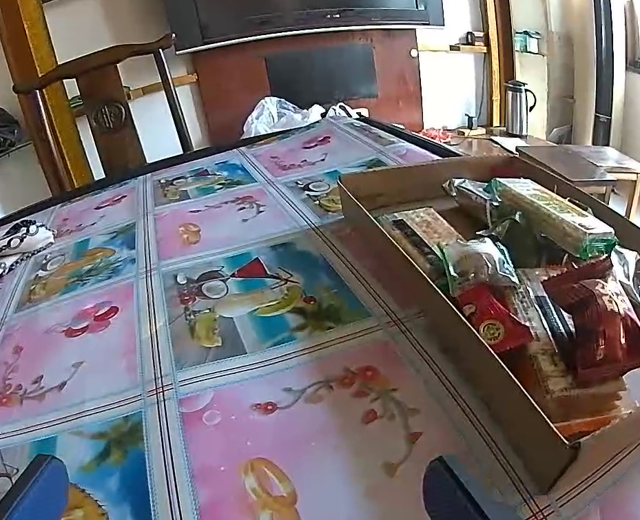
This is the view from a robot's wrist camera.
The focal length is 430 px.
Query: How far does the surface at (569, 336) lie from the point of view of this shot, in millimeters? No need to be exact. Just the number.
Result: 201
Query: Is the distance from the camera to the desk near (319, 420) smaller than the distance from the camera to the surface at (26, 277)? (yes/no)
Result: Yes
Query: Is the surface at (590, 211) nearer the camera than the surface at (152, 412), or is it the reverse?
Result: surface at (152, 412)
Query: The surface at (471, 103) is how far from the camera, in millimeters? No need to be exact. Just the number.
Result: 2198
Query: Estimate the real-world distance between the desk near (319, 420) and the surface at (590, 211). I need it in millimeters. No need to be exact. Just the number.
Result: 278
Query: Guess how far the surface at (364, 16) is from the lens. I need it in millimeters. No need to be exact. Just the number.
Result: 1603
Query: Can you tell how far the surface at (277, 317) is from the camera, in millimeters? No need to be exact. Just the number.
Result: 277
